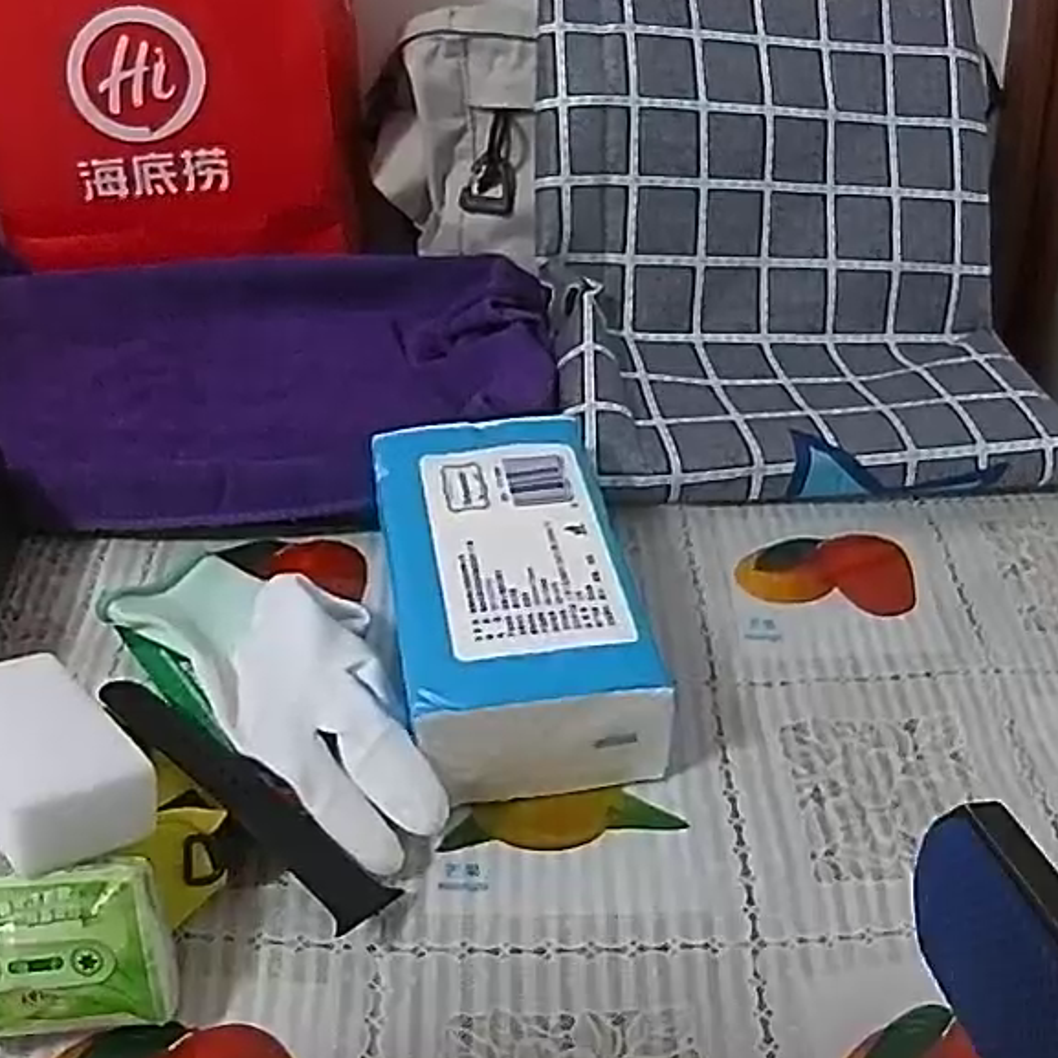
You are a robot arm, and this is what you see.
Query: whats closer to the camera the table at pixel (959, 776) or the white sponge at pixel (44, 761)
Reply in plain English.
Result: Should be the white sponge.
Query: How about the blue tissue pack at pixel (517, 602), does it exceed 16 cm across? (Y/N)
Result: N
Query: How far would I have to move to get from the white glove at pixel (329, 703) to the white sponge at pixel (44, 761) in a straight line? (Unit: cm) Reply in plain English.
Result: They're about 10.1 cm apart.
Query: Would you say the blue tissue pack at pixel (517, 602) or the green tissue pack at pixel (54, 954) is farther from the camera? Reply in plain English.
Result: The blue tissue pack, I'd say.
